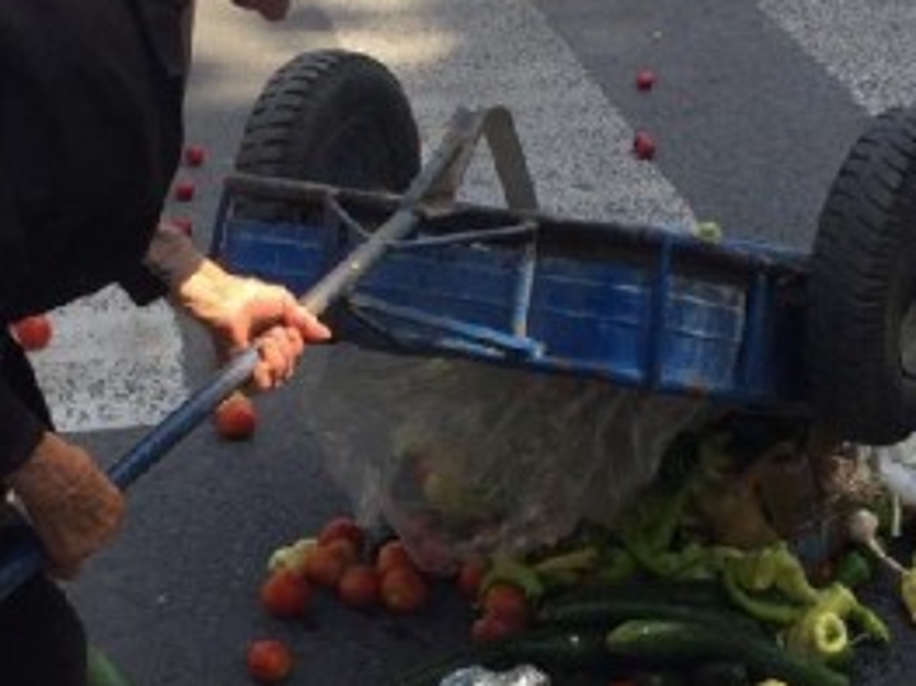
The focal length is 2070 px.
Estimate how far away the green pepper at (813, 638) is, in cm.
363.3
